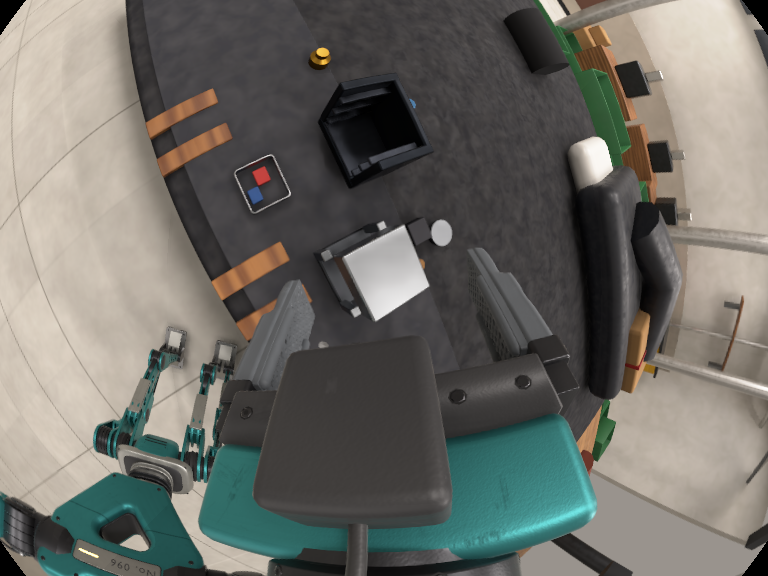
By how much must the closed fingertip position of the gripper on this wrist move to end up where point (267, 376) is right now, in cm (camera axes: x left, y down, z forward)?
(4.6, 3.6, -6.1)

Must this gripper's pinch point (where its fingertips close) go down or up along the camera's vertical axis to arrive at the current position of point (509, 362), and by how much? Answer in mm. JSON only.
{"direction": "down", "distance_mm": 22}

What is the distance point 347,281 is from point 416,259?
0.110 m

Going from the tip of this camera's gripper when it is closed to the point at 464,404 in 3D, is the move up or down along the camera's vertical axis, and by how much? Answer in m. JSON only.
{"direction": "down", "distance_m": 0.031}

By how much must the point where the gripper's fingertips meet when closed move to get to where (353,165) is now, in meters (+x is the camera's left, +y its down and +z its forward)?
(0.058, -0.228, 0.324)

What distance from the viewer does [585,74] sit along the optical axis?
140.7cm

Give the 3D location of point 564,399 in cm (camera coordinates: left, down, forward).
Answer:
(-5.5, 3.4, 6.8)

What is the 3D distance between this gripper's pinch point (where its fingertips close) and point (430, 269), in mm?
494

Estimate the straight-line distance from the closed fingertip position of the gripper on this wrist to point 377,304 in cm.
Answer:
24.4

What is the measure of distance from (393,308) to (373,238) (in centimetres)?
10.8

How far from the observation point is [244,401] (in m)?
0.074

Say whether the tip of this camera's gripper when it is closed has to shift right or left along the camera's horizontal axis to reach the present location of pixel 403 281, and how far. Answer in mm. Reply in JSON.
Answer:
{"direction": "right", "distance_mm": 28}

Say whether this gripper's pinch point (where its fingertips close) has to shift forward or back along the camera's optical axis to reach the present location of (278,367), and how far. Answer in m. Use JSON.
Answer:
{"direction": "back", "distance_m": 0.048}

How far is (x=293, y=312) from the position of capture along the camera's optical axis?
0.435 feet

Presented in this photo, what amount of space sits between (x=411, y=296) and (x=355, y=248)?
0.115 meters

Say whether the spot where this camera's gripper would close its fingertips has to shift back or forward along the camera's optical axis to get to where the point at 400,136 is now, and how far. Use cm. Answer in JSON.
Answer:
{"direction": "forward", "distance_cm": 28.8}

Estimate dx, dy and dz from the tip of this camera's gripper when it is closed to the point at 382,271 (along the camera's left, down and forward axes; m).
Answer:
(0.003, -0.022, 0.239)

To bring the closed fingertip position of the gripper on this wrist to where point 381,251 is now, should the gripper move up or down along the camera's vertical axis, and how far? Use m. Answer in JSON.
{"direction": "up", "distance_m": 0.050}

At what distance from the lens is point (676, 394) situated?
3.423 meters

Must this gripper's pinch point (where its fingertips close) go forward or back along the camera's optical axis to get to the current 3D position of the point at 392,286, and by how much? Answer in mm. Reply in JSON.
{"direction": "forward", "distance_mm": 249}
